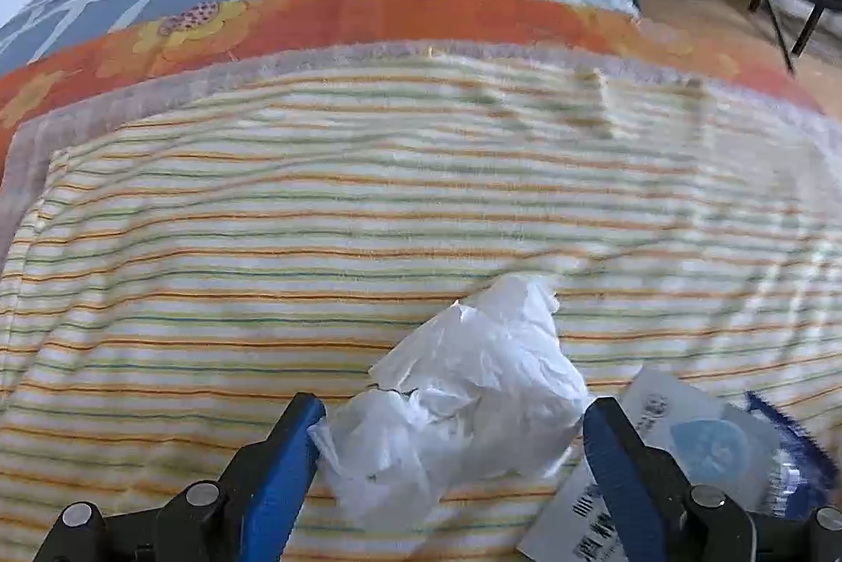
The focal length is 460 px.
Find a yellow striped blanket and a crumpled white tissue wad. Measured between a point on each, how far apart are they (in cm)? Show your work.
Yellow striped blanket: pixel (298, 229), depth ≈ 16.4 cm
Crumpled white tissue wad: pixel (471, 402), depth ≈ 11.2 cm
Difference in the image plane ≈ 7.9 cm
Depth difference = 16.4 - 11.2 = 5.2 cm
Distance = √(difference in the image plane² + depth difference²) = √(7.9² + 5.2²) = 9.5 cm
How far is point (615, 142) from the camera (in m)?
0.210
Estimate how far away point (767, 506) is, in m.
0.102
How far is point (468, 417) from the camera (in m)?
0.112
